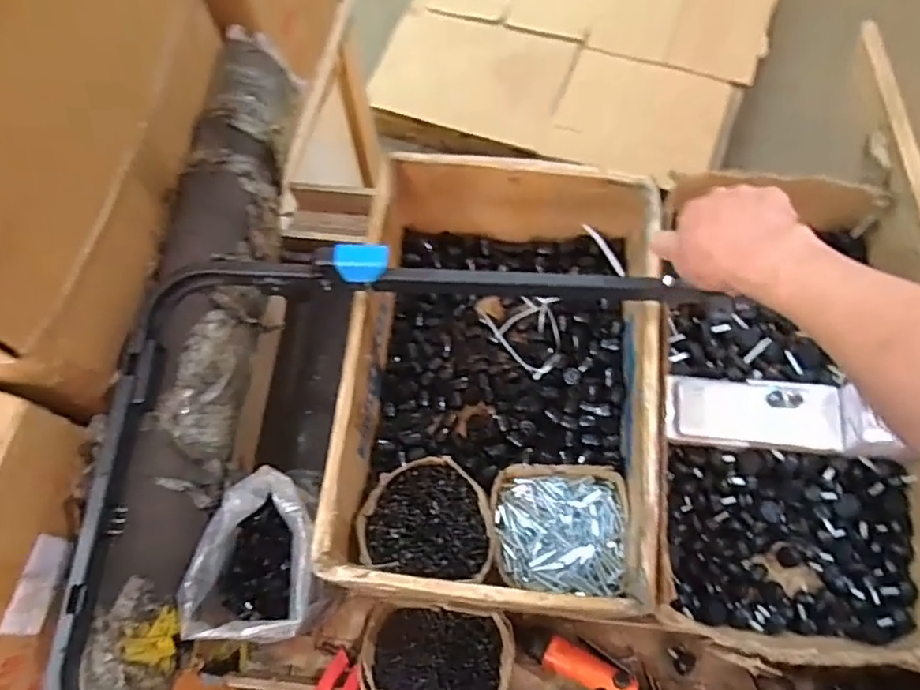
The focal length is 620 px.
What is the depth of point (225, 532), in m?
0.635
